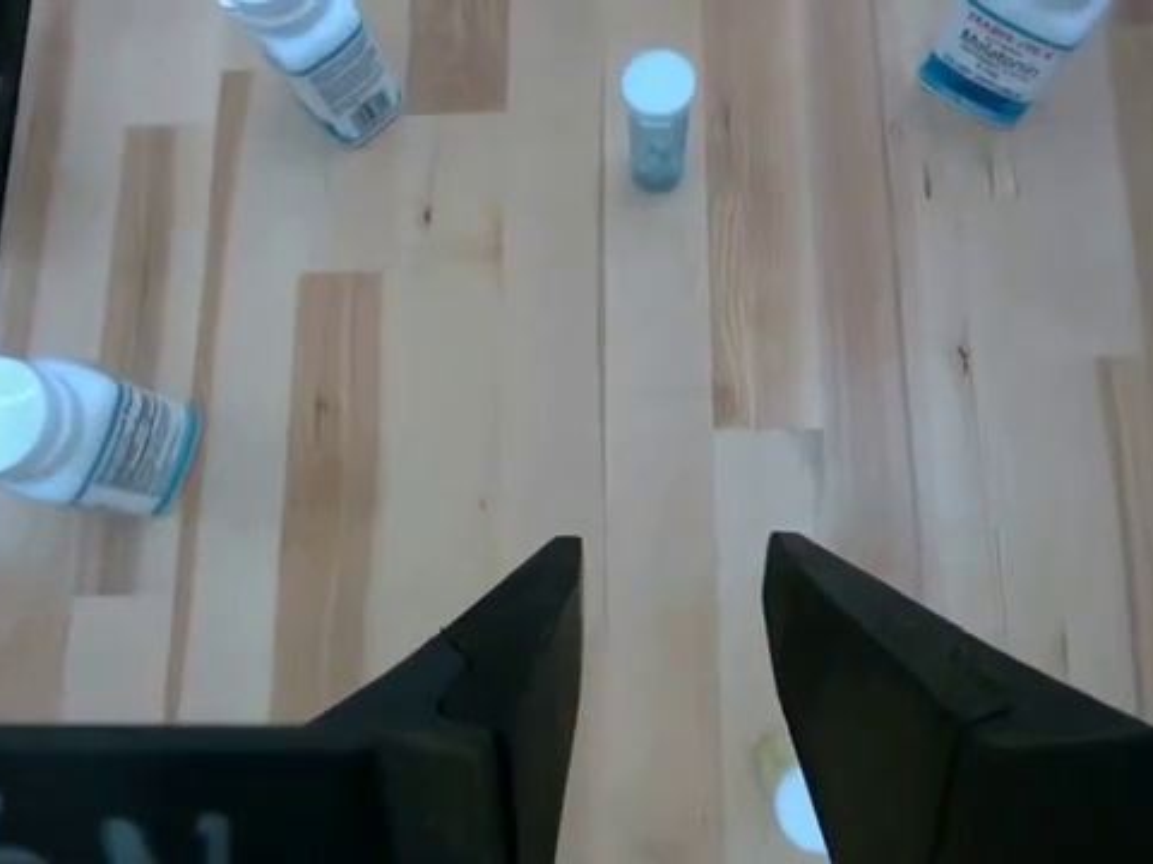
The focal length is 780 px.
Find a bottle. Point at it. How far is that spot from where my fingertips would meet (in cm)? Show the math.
Where the fingertips would meet: pixel (679, 571), depth: about 10.9 cm
Bottle: pixel (51, 430), depth: about 25.1 cm
Forward = object depth - fingertip depth = 25.1 - 10.9 = 14.2 cm
Right of the fingertips: about -19.0 cm
Down from the fingertips: about -2.1 cm
Distance = sqrt(forward^2 + right^2 + down^2) = sqrt(14.2^2 + (-19.0)^2 + (-2.1)^2) = 23.8 cm
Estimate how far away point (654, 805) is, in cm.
29.1
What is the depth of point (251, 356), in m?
0.33
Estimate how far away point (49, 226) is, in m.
0.35
